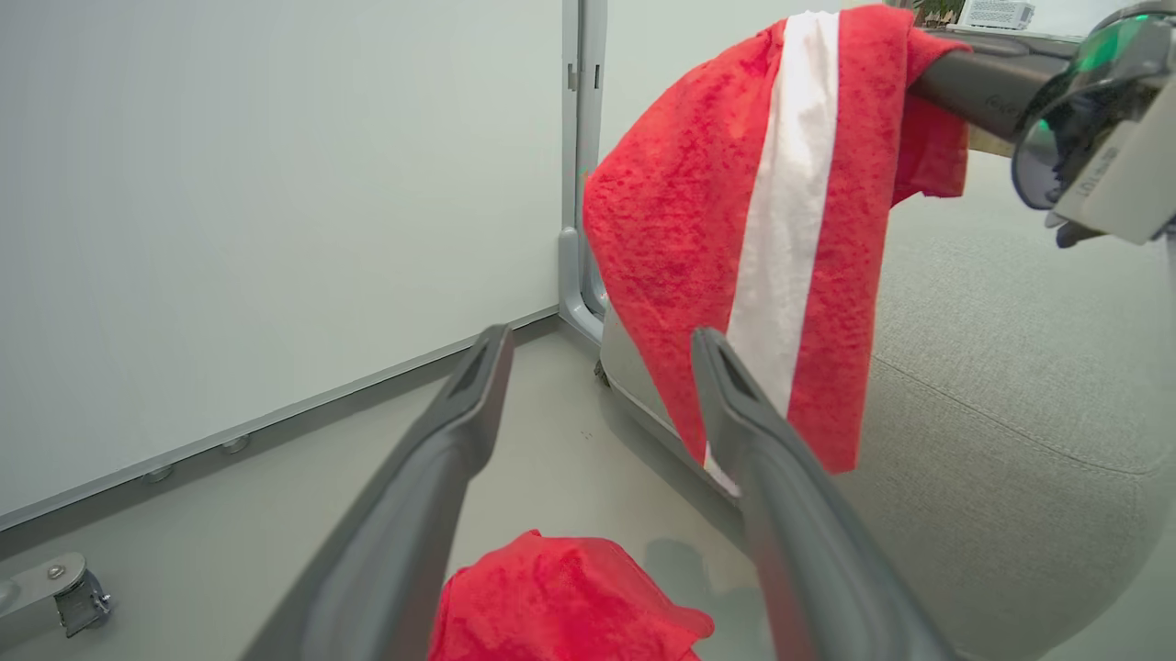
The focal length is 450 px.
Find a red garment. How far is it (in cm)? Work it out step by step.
Position in the image: (745, 189)
Opposite edges: (602, 163), (879, 271)
Span in pixels = √((879 - 602)² + (271 - 163)²) = 297 px
True span ≈ 14.2 cm
Distance = focal length × true span / span in pixels = 450 × 14.2 / 297 = 21.5 cm
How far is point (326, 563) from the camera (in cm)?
5.9
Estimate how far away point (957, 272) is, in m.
0.46
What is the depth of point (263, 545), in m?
0.58
